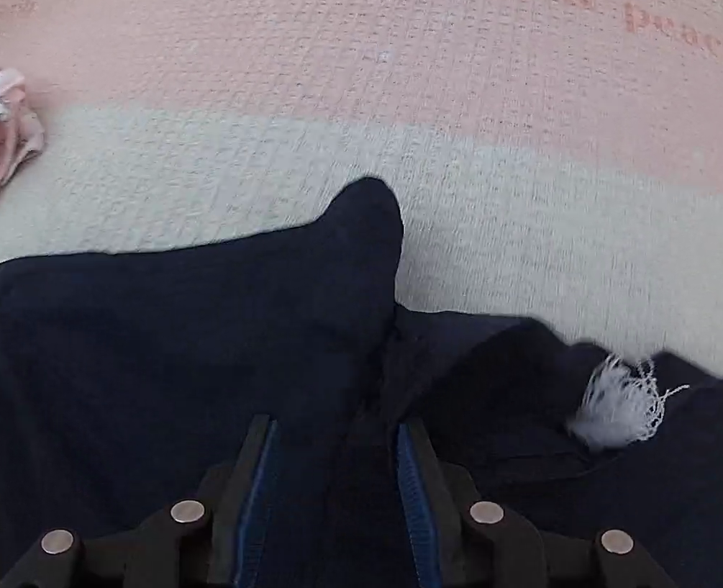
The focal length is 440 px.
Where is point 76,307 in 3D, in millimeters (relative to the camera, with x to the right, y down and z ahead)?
(-151, 5, 202)

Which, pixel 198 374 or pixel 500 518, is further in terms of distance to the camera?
pixel 198 374

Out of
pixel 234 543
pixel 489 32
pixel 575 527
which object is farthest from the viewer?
pixel 489 32

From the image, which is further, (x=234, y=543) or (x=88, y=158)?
(x=88, y=158)

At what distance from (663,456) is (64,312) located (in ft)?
0.99

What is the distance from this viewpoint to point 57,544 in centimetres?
6.0

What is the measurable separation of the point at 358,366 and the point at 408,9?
221mm

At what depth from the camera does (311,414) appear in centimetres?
16.6

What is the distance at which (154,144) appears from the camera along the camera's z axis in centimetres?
23.0

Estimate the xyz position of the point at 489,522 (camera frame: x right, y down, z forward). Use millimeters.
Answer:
(25, 43, 74)

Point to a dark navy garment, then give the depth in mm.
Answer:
(193, 351), 189 mm

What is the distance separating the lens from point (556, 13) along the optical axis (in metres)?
0.23

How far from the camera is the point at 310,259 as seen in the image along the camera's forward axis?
0.619ft

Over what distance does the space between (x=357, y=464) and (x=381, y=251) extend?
86 millimetres

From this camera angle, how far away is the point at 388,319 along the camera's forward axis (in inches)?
6.78

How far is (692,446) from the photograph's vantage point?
0.490 feet

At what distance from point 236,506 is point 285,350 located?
0.336 feet

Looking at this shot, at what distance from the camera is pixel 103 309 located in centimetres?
20.1
